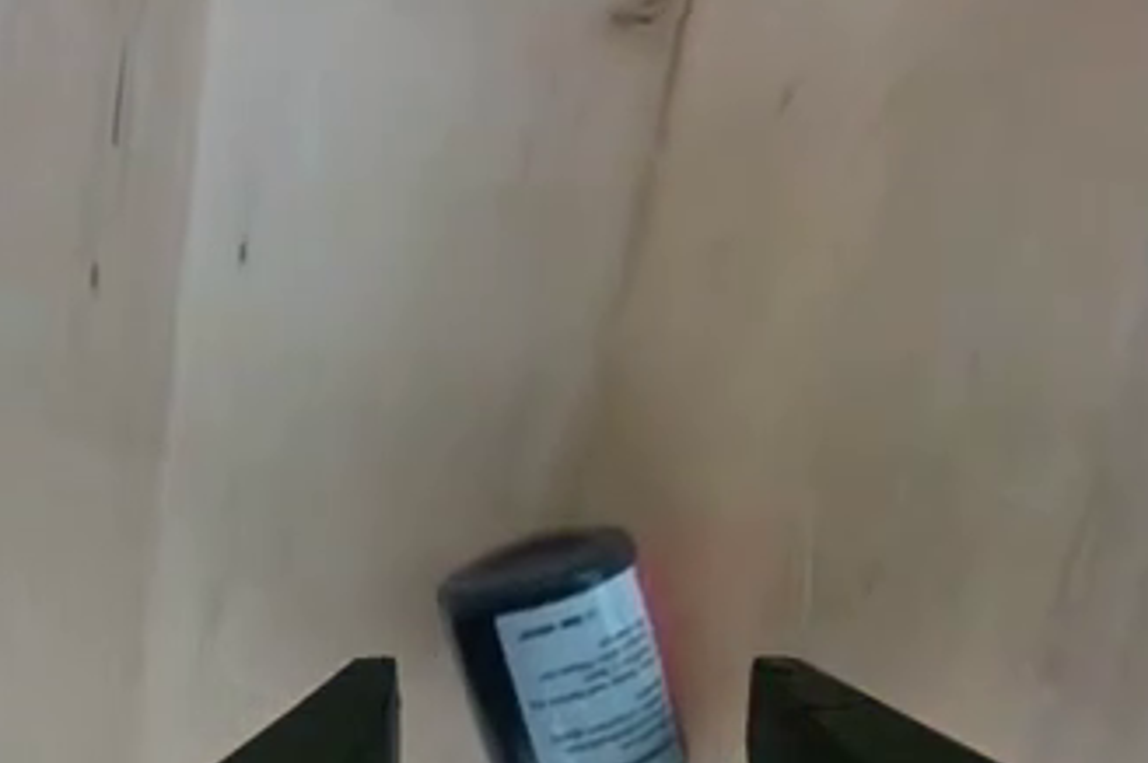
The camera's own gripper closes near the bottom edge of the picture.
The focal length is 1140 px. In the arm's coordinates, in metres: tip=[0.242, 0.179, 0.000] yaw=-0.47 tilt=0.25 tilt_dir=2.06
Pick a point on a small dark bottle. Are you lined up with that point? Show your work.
Small dark bottle: pixel (579, 736)
Spot straight below the gripper: (595, 716)
Offset right in the image ~ 0.000 m
Offset up in the image ~ 0.001 m
Image right, in the arm's axes = (cos(yaw), sin(yaw)) = (cos(-0.47), sin(-0.47)) = (0.892, -0.453)
Image up, in the arm's axes = (-sin(yaw), cos(yaw)) = (0.453, 0.892)
Move = offset right * image right + offset up * image up = 0.000 * (0.892, -0.453) + 0.001 * (0.453, 0.892) = (0.000, 0.001) m
New position = tip + move = (0.242, 0.179) + (0.000, 0.001) = (0.242, 0.180) m
Distance to move = sqrt(0.000**2 + 0.001**2) = 0.001 m
Lined up (within 0.02 m)? 0.001 < 0.02, so yes
